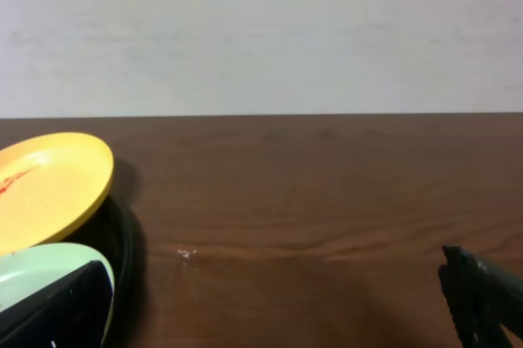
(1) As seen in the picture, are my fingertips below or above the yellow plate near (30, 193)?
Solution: In the picture, the fingertips are below the yellow plate near (30, 193).
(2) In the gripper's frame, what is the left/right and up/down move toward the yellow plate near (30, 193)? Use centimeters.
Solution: Move 26.7 cm to the left and 12.0 cm down.
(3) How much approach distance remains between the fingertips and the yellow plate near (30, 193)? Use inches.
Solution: 10.0 in.
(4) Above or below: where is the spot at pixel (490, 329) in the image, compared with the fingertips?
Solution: In the image, the spot at pixel (490, 329) is below the fingertips.
